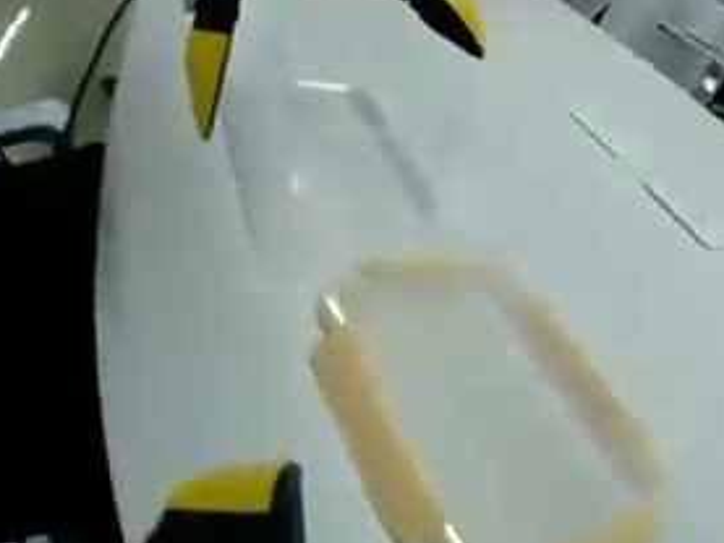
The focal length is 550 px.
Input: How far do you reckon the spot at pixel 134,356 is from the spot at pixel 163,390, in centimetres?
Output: roughly 2.5 centimetres
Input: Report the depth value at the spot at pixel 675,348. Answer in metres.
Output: I'd say 0.365 metres.
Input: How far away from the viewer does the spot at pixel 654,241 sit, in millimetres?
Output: That's 486 millimetres.
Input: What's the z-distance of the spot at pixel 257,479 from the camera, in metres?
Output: Depth: 0.105 metres.
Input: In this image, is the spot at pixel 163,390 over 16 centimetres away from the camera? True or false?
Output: True.
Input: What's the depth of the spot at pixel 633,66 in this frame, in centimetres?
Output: The spot at pixel 633,66 sits about 108.3 centimetres away.
